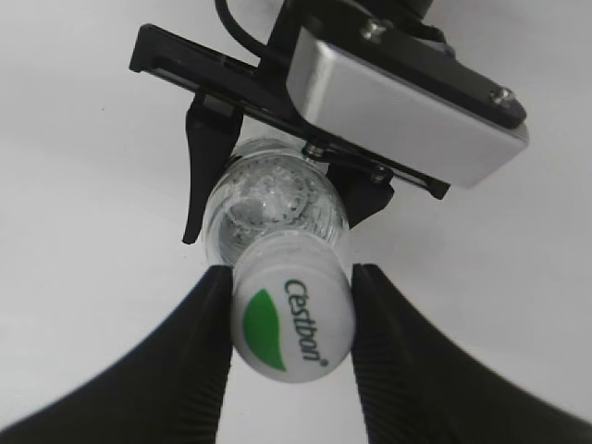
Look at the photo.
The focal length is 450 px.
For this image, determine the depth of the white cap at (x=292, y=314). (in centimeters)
Approx. 10.5 cm.
